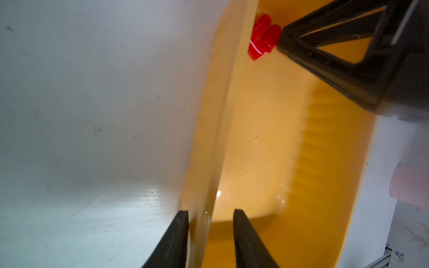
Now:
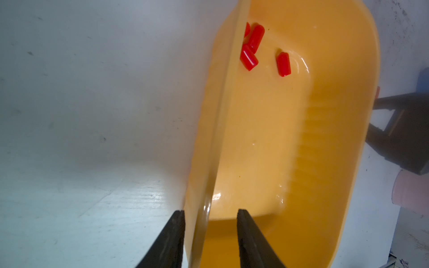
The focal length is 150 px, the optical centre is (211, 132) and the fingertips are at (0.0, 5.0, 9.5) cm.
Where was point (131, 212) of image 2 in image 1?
[130, 210]
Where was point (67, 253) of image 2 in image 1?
[59, 257]
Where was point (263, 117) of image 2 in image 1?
[267, 111]
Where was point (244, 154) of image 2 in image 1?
[247, 151]
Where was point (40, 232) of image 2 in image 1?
[27, 235]
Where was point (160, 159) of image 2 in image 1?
[160, 153]
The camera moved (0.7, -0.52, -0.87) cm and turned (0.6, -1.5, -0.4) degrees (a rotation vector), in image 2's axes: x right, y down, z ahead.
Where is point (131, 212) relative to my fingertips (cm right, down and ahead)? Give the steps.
Same point in image 1: (130, 210)
Lens distortion: small
Without the rotation = (130, 210) rotated by (-0.6, 1.5, 0.4) degrees = (134, 210)
Disparity in x = 134 - 131 = 3 px, too small to triangulate
Depth by eye ≈ 12.8 cm
Right of the camera ≈ -6.9 cm
Down from the camera ≈ 6.4 cm
From the fingertips = (right, down, depth) - fingertips = (-6.9, 6.4, 12.8) - (0.0, 5.0, 9.5) = (-6.9, 1.4, 3.3) cm
If I closed now, would that point be between the fingertips? no
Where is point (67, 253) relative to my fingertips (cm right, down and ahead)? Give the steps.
Same point in image 1: (59, 257)
Lens distortion: small
Without the rotation = (59, 257) rotated by (-0.6, 1.5, 0.4) degrees = (65, 255)
Disparity in x = 65 - 67 = -2 px, too small to triangulate
Depth by eye ≈ 11.2 cm
Right of the camera ≈ -10.8 cm
Down from the camera ≈ 8.5 cm
From the fingertips = (right, down, depth) - fingertips = (-10.8, 8.5, 11.2) - (0.0, 5.0, 9.5) = (-10.8, 3.5, 1.7) cm
If I closed now, would that point be between the fingertips? no
